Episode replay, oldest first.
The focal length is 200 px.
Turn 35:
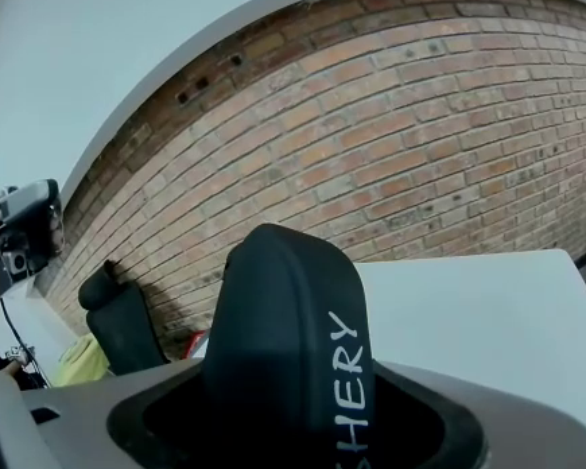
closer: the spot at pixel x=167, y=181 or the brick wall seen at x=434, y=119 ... The brick wall seen at x=434, y=119
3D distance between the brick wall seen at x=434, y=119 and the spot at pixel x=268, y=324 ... 28.1 inches
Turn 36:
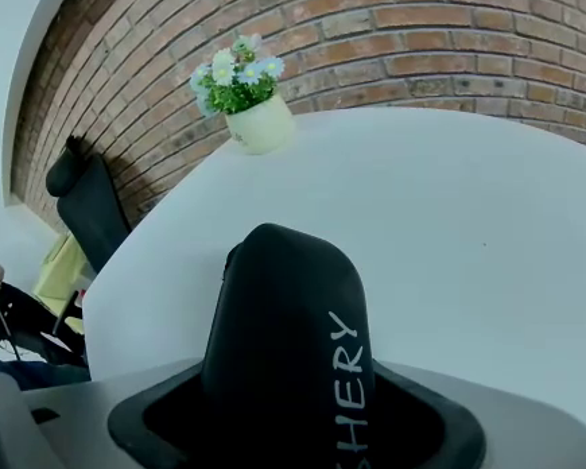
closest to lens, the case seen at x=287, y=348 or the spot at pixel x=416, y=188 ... The case seen at x=287, y=348
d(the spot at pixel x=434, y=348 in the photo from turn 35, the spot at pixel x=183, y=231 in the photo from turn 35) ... 32.1 inches
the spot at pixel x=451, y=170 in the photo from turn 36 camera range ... 7.0 inches
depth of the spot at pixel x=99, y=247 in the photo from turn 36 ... 29.4 inches
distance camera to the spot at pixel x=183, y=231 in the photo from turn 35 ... 28.5 inches
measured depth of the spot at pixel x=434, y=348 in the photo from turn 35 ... 9.3 inches
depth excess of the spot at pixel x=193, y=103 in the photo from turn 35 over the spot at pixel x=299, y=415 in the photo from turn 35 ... 19.2 inches
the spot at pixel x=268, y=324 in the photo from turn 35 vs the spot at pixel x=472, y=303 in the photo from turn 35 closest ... The spot at pixel x=268, y=324 in the photo from turn 35
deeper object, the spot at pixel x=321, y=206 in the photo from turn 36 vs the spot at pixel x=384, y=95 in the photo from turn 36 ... The spot at pixel x=384, y=95 in the photo from turn 36
